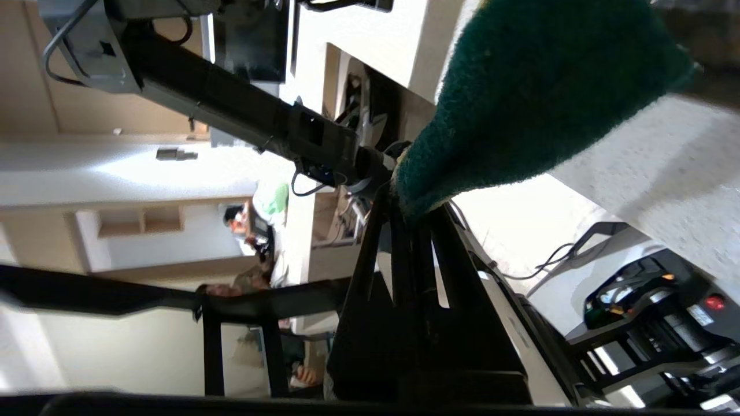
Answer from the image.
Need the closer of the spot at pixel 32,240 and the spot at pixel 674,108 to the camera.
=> The spot at pixel 674,108
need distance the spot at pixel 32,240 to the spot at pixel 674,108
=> 12.4 feet
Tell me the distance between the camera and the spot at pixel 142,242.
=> 15.5 feet
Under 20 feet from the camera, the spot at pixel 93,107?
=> Yes
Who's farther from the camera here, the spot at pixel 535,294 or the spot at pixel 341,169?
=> The spot at pixel 535,294
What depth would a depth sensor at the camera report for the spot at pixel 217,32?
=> 4.0 feet
